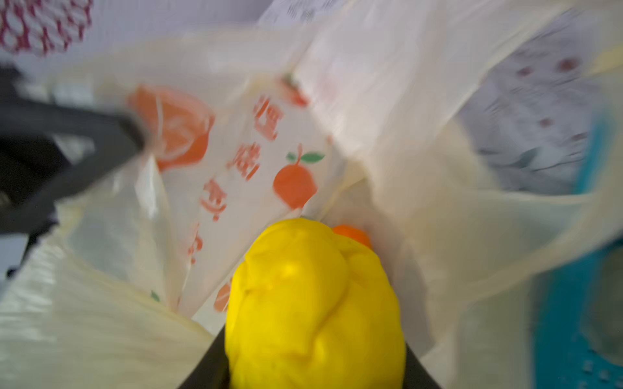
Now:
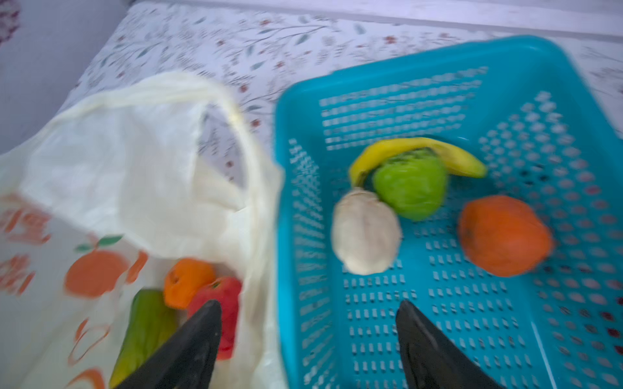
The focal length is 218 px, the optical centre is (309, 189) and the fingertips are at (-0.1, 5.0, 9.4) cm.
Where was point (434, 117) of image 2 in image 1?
out of view
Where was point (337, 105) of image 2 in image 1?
out of view
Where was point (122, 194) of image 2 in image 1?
[391, 115]
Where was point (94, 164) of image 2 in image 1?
[377, 66]
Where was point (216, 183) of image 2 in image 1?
[452, 141]
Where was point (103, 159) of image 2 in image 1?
[388, 62]
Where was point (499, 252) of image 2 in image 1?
out of view
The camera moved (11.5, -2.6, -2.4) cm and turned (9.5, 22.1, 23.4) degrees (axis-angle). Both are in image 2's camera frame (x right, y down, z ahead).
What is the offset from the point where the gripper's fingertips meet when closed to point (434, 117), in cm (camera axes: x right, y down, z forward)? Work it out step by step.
Same point in image 1: out of view, so can't triangulate
Estimated depth ≈ 26.1 cm
Right of the camera ≈ 15.0 cm
Down from the camera ≈ -8.1 cm
From the fingertips = (right, down, depth) - fingertips = (15.0, -8.1, 26.1) - (-0.1, 5.0, 9.4) = (15.1, -13.1, 16.7) cm
Would the fingertips close on that exact spot? no
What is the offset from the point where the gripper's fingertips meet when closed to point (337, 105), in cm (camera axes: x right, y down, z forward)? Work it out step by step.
Same point in image 1: out of view, so can't triangulate
Estimated depth ≈ 24.0 cm
Right of the camera ≈ 3.1 cm
Down from the camera ≈ -8.6 cm
From the fingertips = (right, down, depth) - fingertips = (3.1, -8.6, 24.0) - (-0.1, 5.0, 9.4) = (3.2, -13.6, 14.6) cm
Would the fingertips close on that exact spot? no
